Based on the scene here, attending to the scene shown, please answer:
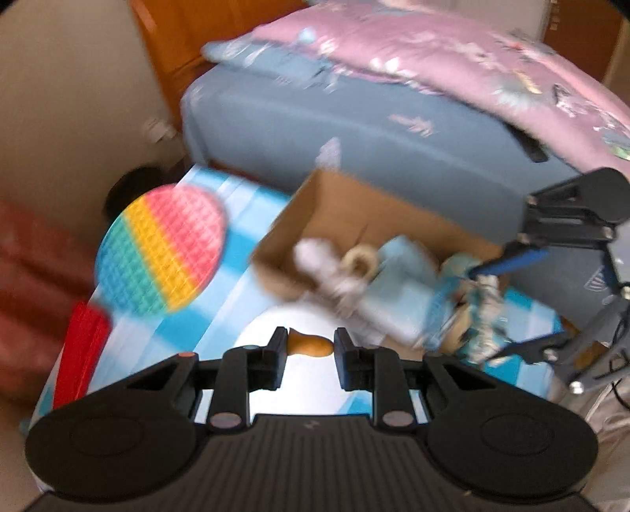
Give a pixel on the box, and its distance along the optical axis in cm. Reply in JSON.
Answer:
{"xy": [354, 212], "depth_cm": 33.6}

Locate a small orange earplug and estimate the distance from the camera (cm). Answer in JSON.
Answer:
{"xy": [310, 345], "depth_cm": 13.6}

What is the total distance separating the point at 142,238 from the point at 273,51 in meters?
0.733

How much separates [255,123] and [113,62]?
0.583 meters

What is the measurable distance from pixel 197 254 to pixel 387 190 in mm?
536

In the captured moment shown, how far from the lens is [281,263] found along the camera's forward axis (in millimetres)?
320

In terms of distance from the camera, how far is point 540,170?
1.799 feet

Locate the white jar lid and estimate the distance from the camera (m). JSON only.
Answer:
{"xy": [310, 378], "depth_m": 0.208}

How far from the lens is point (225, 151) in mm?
923

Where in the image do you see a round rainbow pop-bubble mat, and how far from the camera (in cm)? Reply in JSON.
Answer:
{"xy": [161, 247], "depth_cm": 34.1}

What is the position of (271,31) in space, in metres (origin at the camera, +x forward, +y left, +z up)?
(0.681, 0.126, 0.712)

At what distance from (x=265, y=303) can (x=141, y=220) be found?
223mm

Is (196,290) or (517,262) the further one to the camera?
(196,290)

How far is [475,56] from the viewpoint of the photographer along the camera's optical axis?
59.3 centimetres

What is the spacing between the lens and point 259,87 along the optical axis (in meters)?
0.736

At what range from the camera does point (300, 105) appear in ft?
2.219

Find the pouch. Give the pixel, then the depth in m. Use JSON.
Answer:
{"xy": [480, 310], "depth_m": 0.158}

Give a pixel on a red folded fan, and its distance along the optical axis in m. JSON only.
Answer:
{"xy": [79, 350], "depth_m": 0.266}

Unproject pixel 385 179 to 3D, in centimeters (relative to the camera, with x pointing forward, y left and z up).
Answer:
(69.5, -18.1, 21.3)

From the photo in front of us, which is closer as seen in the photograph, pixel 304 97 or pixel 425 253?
pixel 425 253

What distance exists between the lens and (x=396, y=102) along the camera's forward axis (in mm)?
669

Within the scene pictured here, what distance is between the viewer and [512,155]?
57.0 centimetres

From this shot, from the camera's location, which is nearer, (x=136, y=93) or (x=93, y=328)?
(x=93, y=328)
